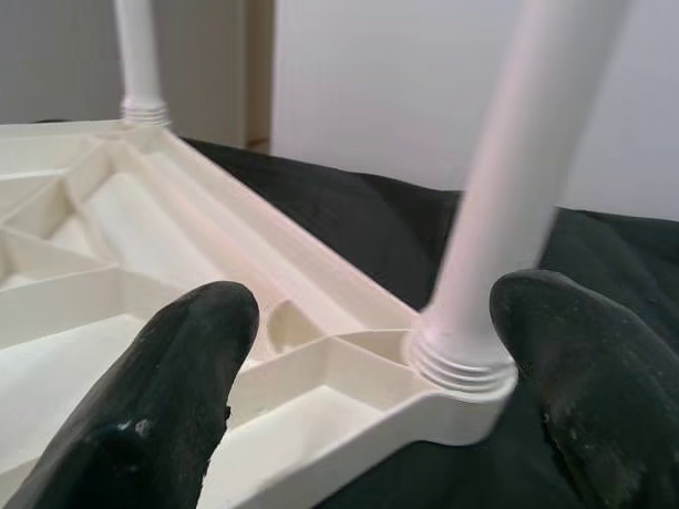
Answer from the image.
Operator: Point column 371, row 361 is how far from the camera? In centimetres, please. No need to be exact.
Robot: 19 cm
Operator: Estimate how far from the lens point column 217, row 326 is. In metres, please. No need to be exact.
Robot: 0.08 m
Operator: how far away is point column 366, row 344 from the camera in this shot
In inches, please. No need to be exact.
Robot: 8 in
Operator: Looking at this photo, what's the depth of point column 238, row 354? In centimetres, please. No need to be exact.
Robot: 9 cm
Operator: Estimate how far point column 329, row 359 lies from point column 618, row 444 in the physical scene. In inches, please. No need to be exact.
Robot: 6 in
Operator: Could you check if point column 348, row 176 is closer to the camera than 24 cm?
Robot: no
